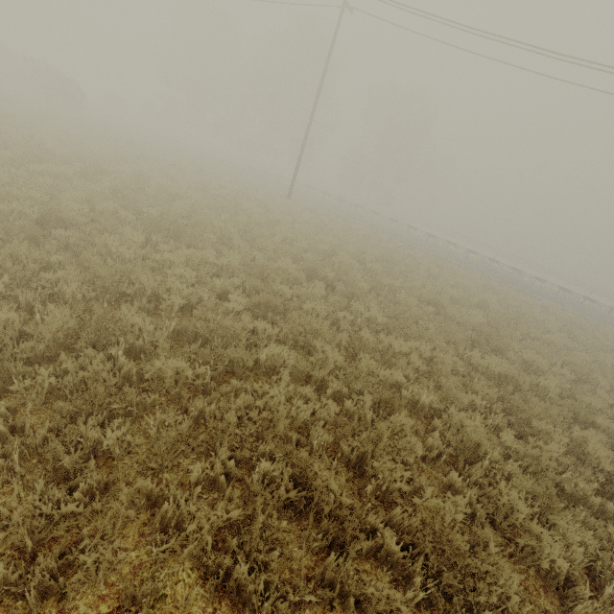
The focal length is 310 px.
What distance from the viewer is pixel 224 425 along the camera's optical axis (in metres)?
3.45

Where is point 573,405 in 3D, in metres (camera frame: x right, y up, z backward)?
(6.04, -2.23, -6.96)

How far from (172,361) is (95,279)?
254 centimetres

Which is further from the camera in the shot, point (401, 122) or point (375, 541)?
point (401, 122)

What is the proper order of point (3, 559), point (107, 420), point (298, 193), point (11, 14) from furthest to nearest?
point (11, 14) → point (298, 193) → point (107, 420) → point (3, 559)

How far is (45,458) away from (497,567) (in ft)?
14.7

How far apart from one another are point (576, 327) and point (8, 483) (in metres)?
20.1

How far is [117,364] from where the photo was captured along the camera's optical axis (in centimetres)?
396

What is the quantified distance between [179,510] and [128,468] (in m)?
0.87

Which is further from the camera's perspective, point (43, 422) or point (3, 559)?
point (43, 422)

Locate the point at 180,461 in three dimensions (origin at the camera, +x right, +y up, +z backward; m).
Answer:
(-1.41, -1.73, -3.42)

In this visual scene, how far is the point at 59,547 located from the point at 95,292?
3993mm

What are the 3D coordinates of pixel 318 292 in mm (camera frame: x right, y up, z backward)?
(310, 384, -7934)

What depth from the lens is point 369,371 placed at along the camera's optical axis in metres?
5.56

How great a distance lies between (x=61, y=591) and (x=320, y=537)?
2.11 metres

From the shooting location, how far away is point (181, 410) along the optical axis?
3.82 meters

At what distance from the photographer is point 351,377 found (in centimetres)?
520

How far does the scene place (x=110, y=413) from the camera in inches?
133

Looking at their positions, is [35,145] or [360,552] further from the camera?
[35,145]

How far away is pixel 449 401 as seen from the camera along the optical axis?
5.68 m

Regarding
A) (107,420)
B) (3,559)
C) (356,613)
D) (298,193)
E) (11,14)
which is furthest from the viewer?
(11,14)
